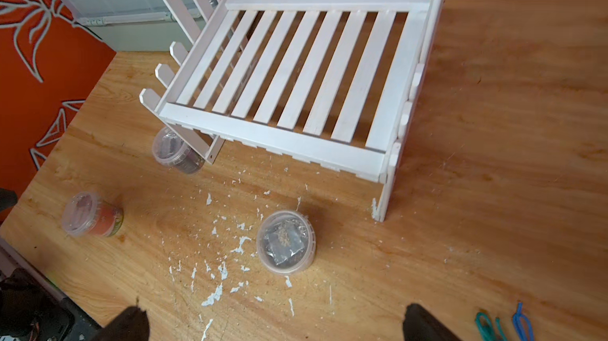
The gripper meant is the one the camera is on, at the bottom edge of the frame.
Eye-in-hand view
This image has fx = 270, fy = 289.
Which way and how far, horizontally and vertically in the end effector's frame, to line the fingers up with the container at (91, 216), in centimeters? left: 29.1 centimeters and down: 16.5 centimeters
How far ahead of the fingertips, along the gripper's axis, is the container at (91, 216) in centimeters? about 28.3 centimeters
